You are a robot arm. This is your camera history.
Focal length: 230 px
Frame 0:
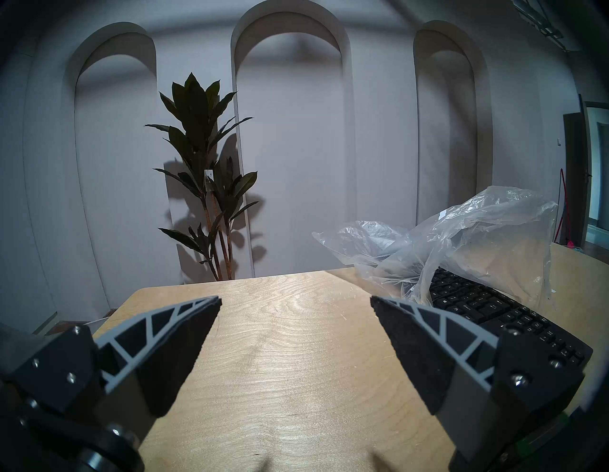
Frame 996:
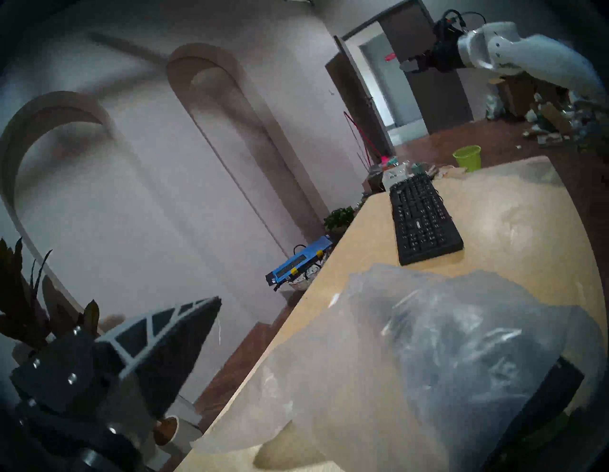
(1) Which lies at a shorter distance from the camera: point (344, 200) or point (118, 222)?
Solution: Point (118, 222)
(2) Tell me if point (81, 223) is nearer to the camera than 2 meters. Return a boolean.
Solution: True
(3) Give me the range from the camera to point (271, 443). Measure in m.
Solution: About 0.31 meters
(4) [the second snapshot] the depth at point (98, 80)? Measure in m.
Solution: About 1.13 meters
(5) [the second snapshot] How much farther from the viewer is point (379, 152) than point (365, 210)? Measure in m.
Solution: About 3.04 meters
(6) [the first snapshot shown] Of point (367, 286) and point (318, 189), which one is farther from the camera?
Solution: Point (318, 189)
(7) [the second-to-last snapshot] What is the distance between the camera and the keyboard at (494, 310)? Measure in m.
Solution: About 0.29 meters
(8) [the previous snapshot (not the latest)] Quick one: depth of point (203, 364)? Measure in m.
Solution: About 0.28 meters
